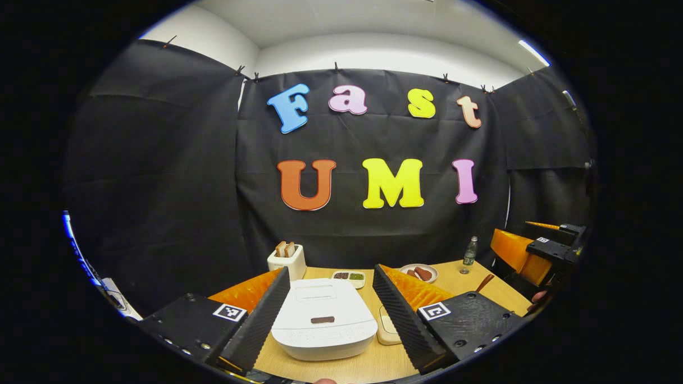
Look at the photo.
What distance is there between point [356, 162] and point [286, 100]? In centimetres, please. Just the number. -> 62.0
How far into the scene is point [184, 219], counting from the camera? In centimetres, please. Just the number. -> 54.4
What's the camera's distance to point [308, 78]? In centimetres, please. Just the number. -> 92.2
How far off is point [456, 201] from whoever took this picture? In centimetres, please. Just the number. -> 86.3
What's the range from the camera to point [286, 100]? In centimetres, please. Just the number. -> 92.6
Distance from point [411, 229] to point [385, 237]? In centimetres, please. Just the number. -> 15.7
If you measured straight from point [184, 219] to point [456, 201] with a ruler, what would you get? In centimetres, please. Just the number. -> 137.0
